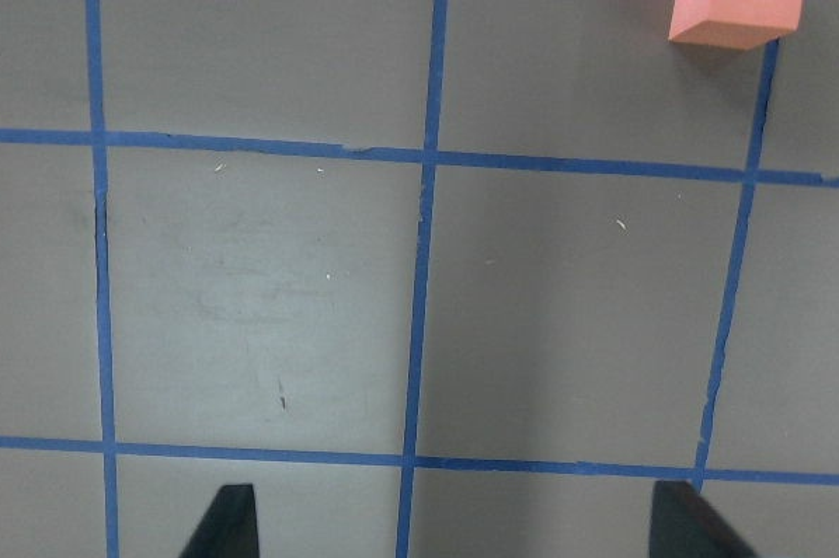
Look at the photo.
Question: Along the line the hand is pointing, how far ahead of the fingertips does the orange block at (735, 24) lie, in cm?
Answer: 29

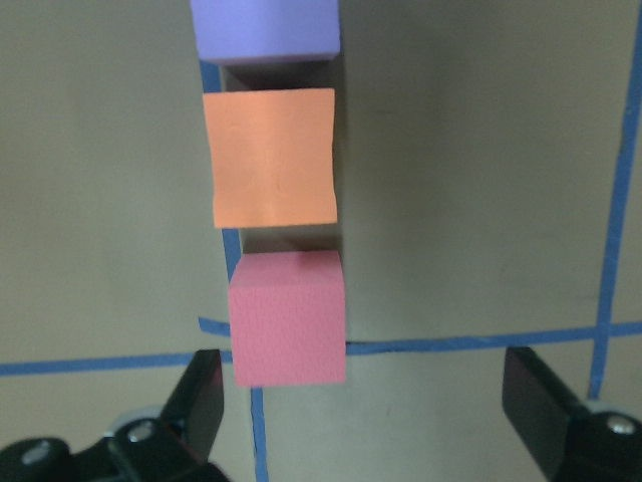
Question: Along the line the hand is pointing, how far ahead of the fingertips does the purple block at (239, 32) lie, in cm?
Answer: 6

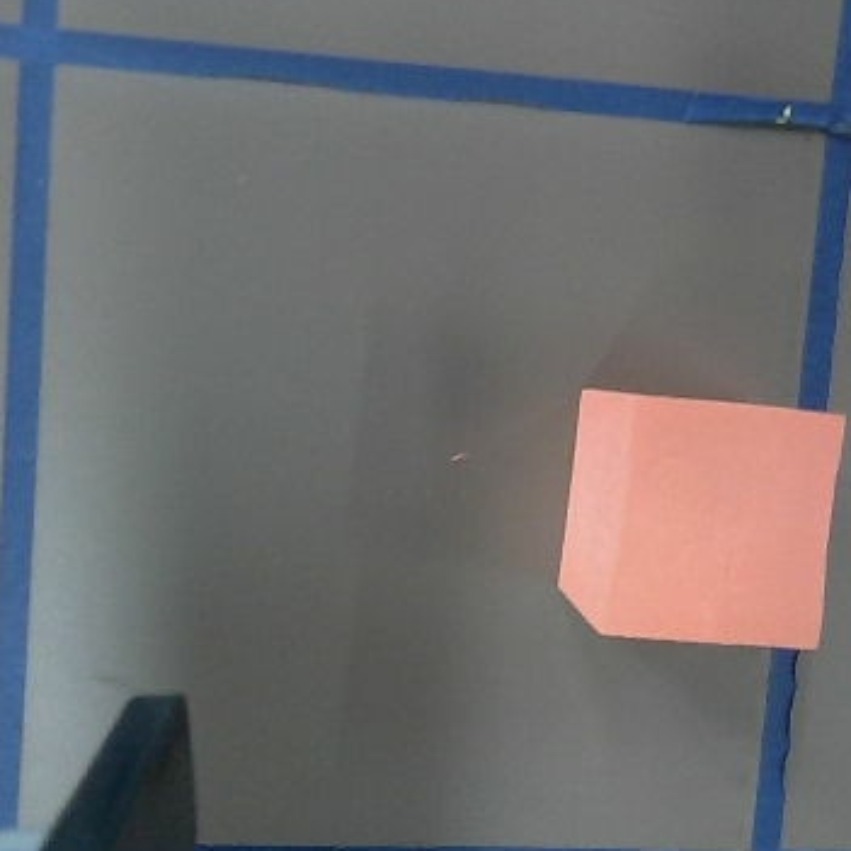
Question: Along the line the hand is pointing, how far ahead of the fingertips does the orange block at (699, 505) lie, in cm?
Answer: 14

